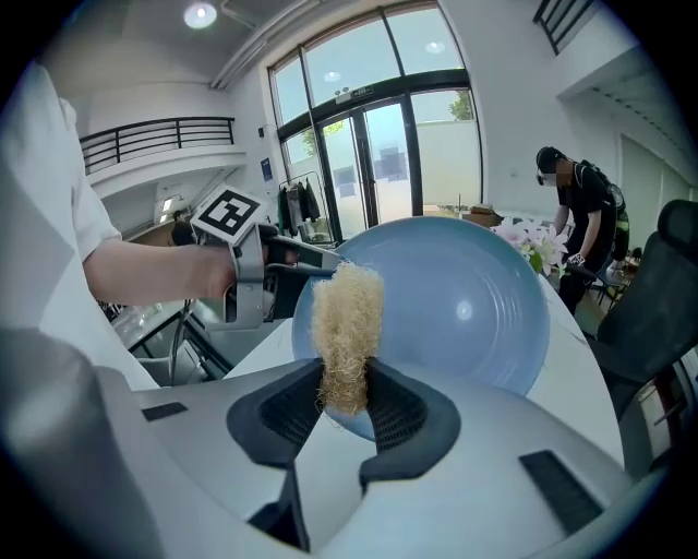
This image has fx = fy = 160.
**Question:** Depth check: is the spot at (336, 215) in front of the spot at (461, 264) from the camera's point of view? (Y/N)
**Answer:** N.

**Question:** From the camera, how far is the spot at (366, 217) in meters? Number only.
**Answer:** 2.81

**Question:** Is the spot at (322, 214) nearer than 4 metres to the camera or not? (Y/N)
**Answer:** Y.

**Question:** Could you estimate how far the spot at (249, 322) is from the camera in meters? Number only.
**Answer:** 0.15

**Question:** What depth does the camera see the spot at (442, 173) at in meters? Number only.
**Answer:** 1.97

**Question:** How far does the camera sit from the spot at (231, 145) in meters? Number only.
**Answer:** 2.76

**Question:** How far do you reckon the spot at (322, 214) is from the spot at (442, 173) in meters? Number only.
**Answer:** 2.25

